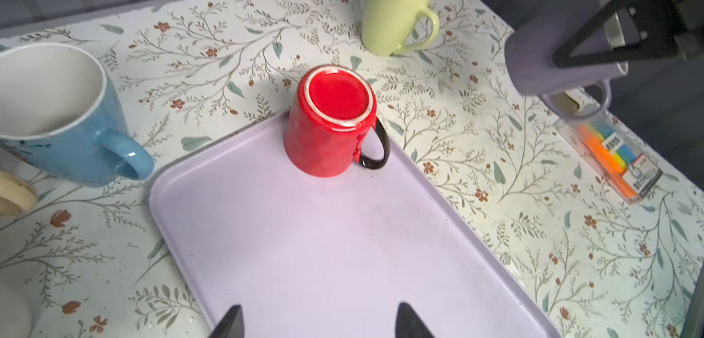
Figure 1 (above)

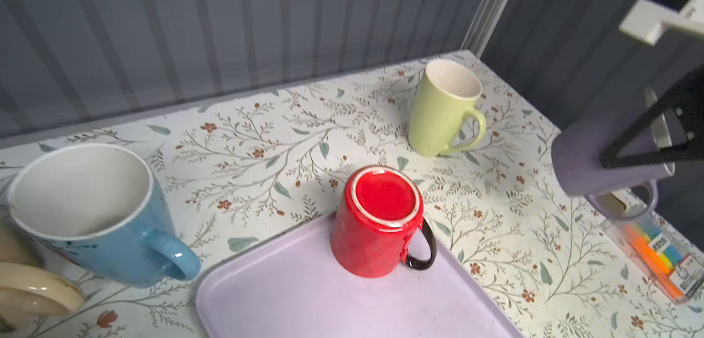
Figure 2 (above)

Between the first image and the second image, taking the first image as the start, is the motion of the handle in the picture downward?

yes

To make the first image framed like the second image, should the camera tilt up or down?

up

